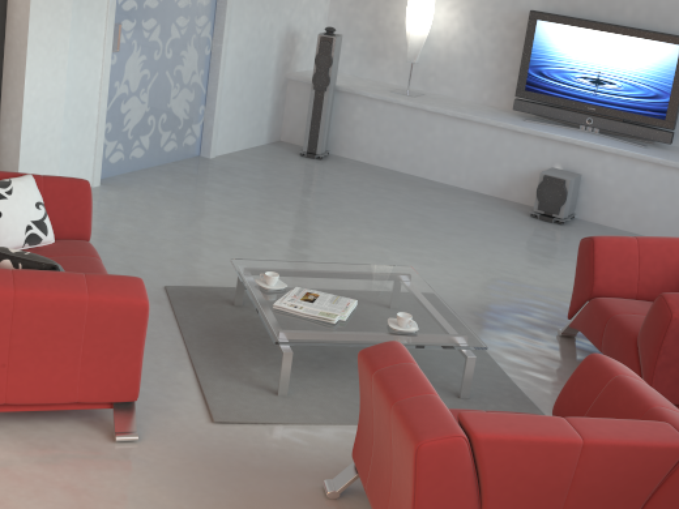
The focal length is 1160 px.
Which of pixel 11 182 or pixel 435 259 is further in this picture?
pixel 435 259

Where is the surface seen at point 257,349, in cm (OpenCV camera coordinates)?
(-43, 50, 616)

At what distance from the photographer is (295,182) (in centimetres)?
952

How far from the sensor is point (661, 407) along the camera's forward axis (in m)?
4.42

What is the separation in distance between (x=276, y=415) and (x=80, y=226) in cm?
164

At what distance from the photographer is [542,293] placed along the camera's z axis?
7716 mm

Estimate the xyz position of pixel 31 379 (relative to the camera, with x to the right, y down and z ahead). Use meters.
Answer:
(-1.30, 0.53, 4.90)

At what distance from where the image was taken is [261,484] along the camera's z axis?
16.0 feet

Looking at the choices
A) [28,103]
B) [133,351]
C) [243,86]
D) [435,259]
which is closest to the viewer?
[133,351]

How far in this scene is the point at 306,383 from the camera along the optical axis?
585cm

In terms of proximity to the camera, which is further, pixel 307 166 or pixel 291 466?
pixel 307 166

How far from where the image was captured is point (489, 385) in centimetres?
615

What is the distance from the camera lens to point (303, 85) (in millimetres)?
10631

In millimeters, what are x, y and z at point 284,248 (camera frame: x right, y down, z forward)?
(-376, -41, 7835)

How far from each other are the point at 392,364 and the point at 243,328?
79.3 inches

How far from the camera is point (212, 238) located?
25.7ft

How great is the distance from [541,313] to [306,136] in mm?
3666

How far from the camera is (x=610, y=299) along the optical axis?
6535mm

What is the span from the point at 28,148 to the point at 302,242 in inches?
77.5

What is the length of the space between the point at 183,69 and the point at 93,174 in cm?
134

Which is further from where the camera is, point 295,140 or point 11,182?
point 295,140

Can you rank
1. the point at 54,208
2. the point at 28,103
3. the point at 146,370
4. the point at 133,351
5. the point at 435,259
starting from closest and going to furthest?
the point at 133,351, the point at 146,370, the point at 54,208, the point at 28,103, the point at 435,259

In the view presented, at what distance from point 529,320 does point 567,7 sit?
12.4 feet
